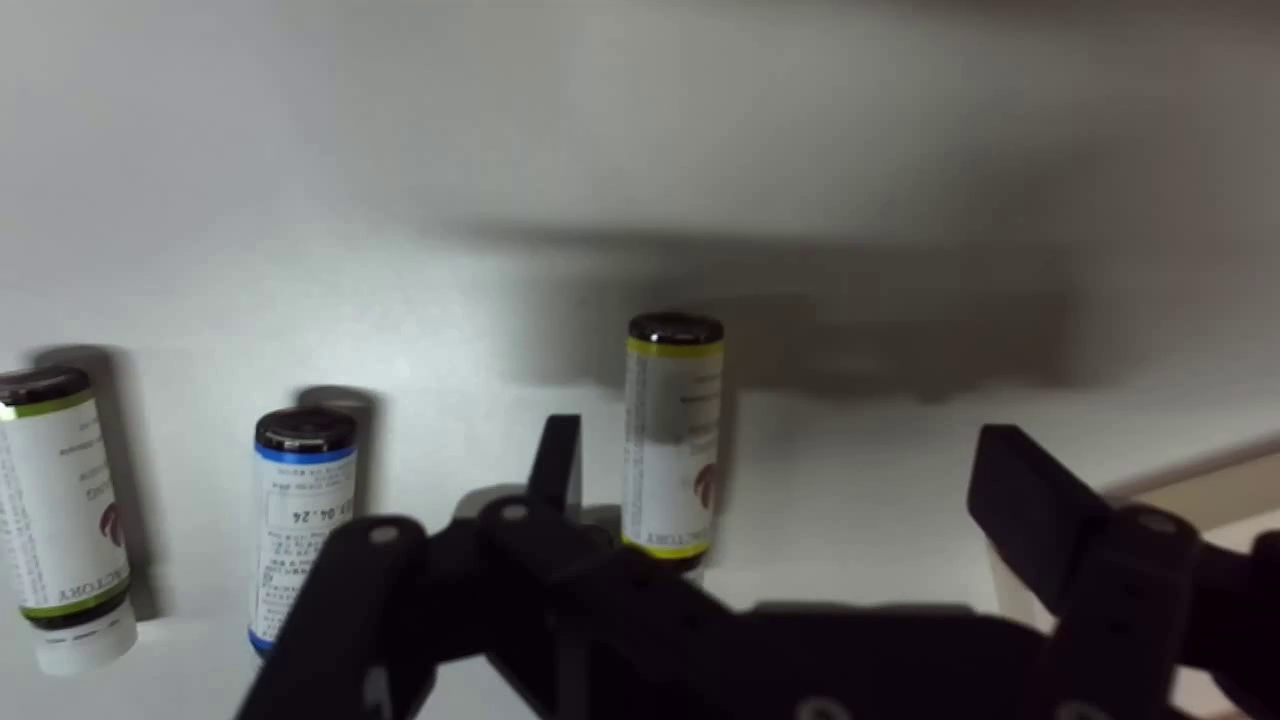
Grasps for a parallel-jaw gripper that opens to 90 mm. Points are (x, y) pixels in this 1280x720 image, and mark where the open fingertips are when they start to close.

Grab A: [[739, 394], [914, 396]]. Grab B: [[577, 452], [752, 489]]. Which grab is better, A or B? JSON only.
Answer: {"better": "B", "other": "misses"}

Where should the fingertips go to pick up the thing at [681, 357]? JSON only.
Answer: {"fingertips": [[581, 434], [754, 437]]}

